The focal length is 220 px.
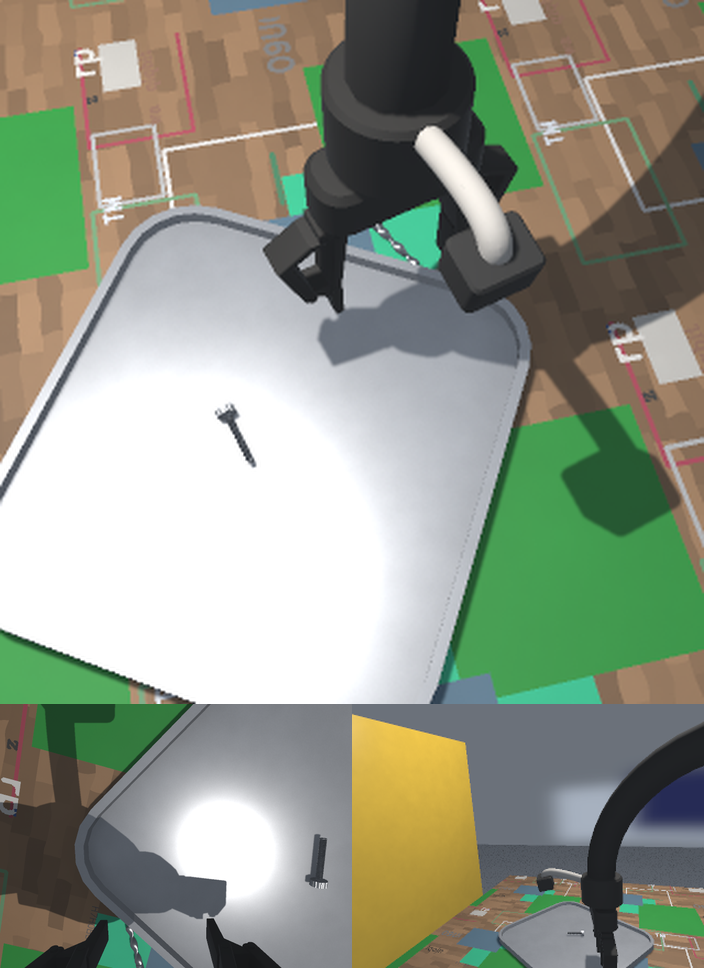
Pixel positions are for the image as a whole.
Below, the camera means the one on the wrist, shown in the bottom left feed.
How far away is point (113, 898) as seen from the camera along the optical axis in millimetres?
170

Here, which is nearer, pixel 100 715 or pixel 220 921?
pixel 100 715

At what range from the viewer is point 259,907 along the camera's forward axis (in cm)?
17.7

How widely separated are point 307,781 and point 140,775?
12.2 centimetres

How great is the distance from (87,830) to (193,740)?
0.10 metres

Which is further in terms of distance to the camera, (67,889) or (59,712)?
(67,889)

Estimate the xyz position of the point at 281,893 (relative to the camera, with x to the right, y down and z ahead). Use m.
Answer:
(0.085, 0.046, 0.175)

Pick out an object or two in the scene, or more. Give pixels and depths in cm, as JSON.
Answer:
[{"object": "bolt", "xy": [319, 866], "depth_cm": 16.3}, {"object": "tray", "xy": [232, 836], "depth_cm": 16.6}]

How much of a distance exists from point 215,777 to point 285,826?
6.5cm

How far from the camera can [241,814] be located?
163 millimetres

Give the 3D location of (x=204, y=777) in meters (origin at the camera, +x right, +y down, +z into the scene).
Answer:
(0.021, -0.043, 0.158)

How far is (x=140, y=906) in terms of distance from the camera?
17.6cm

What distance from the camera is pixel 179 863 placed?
17.0cm

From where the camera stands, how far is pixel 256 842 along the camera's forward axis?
16.7cm

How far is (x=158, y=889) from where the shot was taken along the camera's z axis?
17.4 cm

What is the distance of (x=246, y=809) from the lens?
16.3 centimetres

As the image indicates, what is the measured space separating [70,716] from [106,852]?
0.328ft
